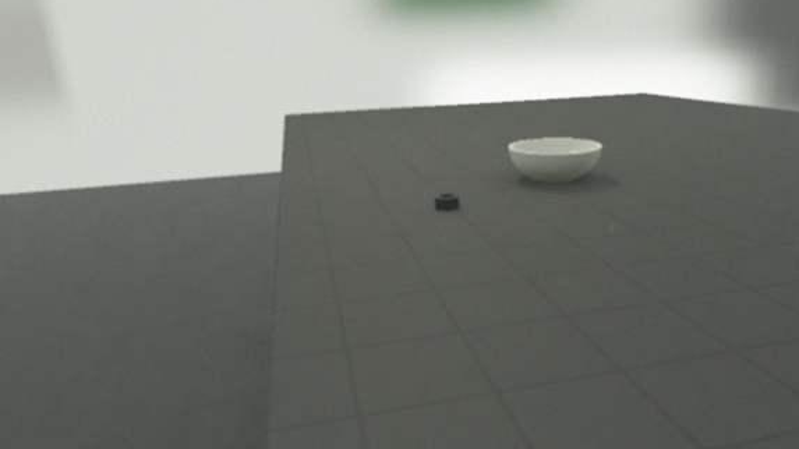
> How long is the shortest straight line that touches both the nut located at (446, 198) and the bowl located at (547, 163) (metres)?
Around 0.087 metres.
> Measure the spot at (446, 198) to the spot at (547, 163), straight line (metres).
Around 0.111 metres.
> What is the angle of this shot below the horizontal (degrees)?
Around 17°.
